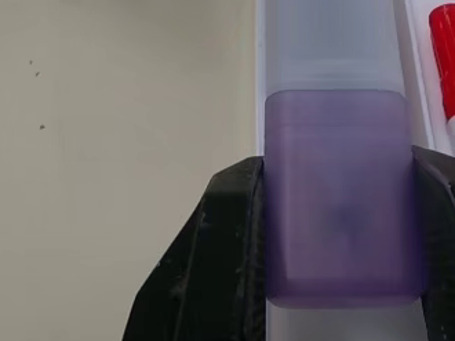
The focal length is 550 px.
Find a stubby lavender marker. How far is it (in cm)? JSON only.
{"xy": [342, 247], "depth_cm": 8.5}
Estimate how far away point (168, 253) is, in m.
0.071
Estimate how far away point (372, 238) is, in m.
0.086
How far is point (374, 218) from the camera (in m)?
0.087
